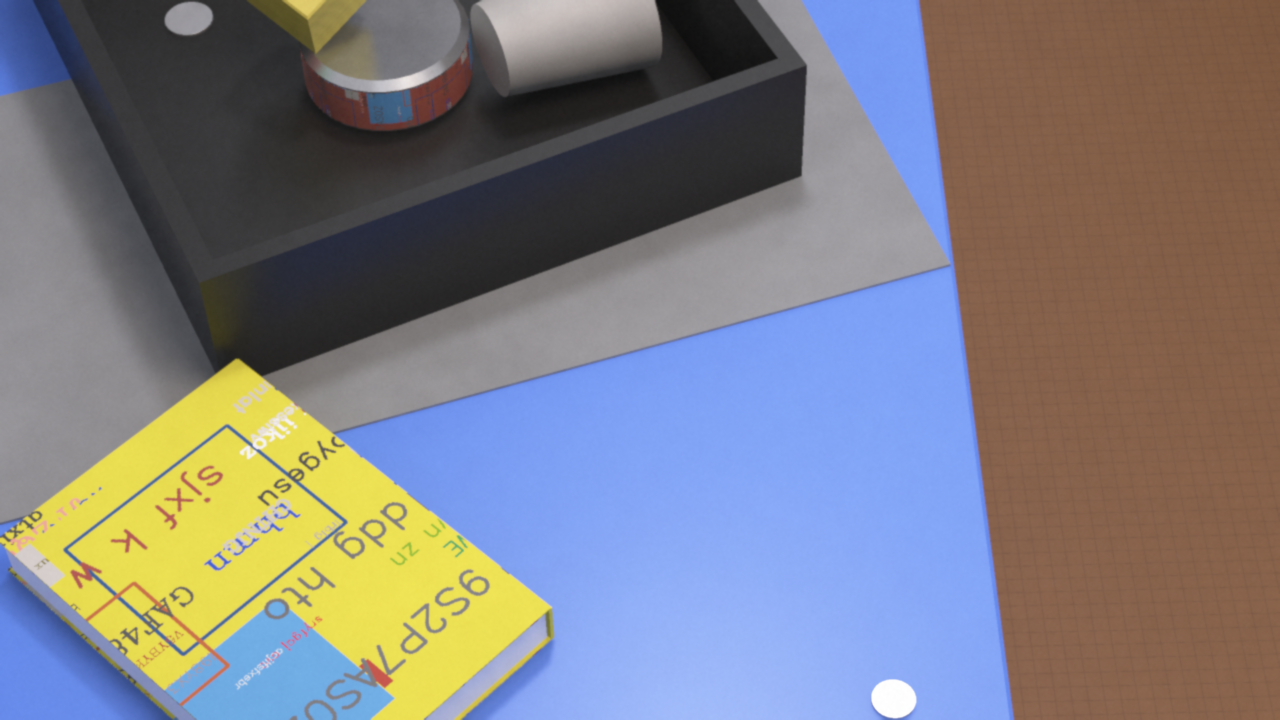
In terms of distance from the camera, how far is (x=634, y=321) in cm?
116.4

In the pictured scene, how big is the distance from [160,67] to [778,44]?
12.83 inches

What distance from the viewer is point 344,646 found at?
1025mm

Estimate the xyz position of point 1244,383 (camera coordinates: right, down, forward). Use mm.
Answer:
(499, 19, 2057)

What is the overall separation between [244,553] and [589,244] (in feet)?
0.778

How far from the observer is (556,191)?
1.147 meters

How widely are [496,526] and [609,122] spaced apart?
0.638 feet

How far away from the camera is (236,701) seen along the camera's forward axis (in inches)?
39.71

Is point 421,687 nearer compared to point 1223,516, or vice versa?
point 421,687

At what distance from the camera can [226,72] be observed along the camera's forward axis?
1.270m

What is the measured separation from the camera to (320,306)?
1.130 metres

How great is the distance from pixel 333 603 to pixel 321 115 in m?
0.310

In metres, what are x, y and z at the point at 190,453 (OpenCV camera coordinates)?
(-0.196, 0.041, 1.089)

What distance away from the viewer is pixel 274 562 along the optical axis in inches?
41.41

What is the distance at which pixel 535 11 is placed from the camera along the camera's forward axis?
120.9cm

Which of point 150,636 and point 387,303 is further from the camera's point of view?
point 387,303

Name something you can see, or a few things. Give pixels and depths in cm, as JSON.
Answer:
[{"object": "coin", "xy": [893, 699], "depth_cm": 103.1}, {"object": "cup", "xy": [563, 40], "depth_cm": 121.1}]
